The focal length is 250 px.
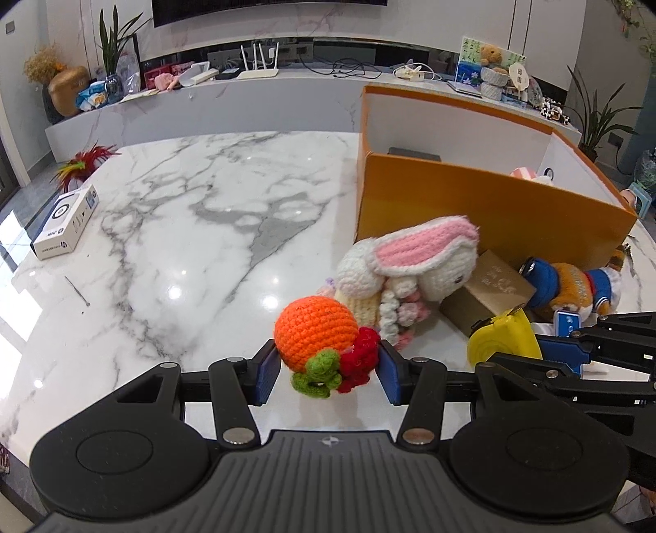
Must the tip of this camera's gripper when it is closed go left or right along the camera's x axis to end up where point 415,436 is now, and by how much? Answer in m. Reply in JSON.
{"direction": "right", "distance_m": 0.024}

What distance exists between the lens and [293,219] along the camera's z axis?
258mm

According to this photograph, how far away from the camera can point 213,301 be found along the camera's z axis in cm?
20.3

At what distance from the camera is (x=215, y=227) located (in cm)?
24.9

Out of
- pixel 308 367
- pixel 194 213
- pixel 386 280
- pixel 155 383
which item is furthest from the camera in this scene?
pixel 194 213

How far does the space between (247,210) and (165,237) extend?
0.097m

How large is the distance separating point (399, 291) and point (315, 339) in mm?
64

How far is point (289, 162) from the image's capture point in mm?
318

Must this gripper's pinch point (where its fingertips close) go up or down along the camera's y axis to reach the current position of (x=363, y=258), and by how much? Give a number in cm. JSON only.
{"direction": "up", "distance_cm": 4.6}

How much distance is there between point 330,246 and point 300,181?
10.8 cm

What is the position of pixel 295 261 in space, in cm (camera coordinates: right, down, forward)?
(-2.5, -1.5, 22.9)

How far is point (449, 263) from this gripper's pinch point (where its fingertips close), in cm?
8.9

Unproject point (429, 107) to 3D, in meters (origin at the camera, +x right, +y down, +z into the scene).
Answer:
(0.131, -0.213, 0.248)

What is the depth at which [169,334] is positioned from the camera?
0.184 meters

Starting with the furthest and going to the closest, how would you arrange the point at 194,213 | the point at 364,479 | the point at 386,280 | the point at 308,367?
the point at 194,213
the point at 386,280
the point at 308,367
the point at 364,479

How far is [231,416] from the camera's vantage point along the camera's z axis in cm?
6.2

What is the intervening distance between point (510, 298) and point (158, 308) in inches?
11.46

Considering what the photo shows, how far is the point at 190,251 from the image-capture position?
231 mm

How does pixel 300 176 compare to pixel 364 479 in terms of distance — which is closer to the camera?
pixel 364 479

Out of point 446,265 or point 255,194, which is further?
point 255,194

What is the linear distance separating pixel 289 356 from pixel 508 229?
0.196 metres

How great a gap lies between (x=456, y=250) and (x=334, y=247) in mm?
121

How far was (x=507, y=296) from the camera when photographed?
0.513 ft

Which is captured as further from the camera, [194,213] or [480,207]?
[194,213]

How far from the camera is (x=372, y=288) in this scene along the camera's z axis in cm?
15.1

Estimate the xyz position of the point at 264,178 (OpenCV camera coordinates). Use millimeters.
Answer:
(-74, -125, 297)

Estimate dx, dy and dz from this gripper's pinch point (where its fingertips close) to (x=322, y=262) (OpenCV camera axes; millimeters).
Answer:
(-1, -49, 99)
